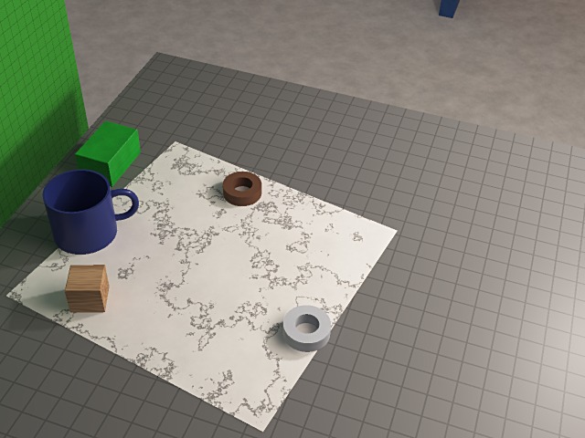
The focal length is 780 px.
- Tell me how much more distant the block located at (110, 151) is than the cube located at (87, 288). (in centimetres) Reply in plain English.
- With the cube located at (87, 288) set to zero depth, the block located at (110, 151) sits at 19.5 centimetres.
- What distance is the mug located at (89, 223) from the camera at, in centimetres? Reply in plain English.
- From where the picture was taken, the mug located at (89, 223) is about 107.1 centimetres away.
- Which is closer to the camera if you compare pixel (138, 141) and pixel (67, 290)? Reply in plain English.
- Of pixel (138, 141) and pixel (67, 290), nearest the camera position is pixel (67, 290).
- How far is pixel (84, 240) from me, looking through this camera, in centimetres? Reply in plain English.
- The distance from the camera to pixel (84, 240) is 108.9 centimetres.
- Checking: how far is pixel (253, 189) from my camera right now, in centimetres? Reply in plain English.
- Measured from the camera, pixel (253, 189) is 119.1 centimetres away.
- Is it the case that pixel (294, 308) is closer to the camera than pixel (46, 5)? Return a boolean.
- True
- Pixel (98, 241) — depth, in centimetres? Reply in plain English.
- The distance from the camera to pixel (98, 241) is 110.2 centimetres.
